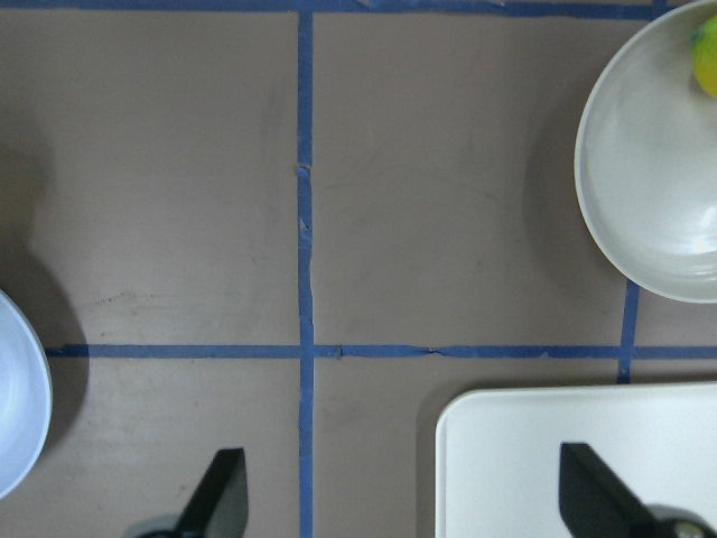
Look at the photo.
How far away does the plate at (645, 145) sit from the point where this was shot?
Roughly 35.7 centimetres.
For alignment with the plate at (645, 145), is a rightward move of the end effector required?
Yes.
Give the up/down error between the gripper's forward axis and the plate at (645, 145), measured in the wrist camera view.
Up: 12.5 centimetres.
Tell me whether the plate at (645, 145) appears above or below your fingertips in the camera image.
Above.
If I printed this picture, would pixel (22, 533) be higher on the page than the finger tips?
No.
